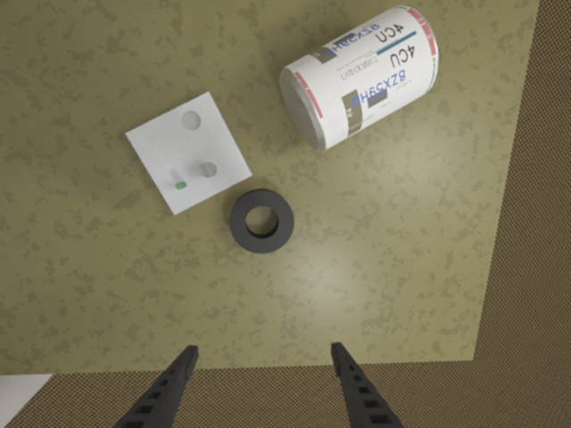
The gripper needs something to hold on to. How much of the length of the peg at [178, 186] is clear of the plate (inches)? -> 0.7
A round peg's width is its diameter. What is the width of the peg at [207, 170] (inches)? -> 0.5
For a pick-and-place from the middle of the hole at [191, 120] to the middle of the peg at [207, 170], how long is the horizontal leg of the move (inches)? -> 1.8
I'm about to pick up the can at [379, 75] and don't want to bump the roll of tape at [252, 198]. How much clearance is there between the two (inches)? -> 2.1
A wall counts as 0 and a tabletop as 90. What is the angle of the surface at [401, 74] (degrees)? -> 70
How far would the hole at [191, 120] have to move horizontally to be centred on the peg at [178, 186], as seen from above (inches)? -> 2.3
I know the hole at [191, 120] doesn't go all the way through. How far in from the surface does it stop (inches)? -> 0.2
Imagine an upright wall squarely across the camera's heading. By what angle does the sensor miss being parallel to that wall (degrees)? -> 78
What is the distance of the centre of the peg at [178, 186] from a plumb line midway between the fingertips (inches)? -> 4.5
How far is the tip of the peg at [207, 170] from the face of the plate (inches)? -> 0.7
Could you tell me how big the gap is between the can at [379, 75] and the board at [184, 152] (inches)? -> 2.3
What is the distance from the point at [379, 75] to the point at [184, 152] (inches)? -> 6.9
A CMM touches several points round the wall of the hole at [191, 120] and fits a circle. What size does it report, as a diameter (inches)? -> 0.7
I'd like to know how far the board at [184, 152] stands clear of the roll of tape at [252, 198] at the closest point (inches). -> 0.5
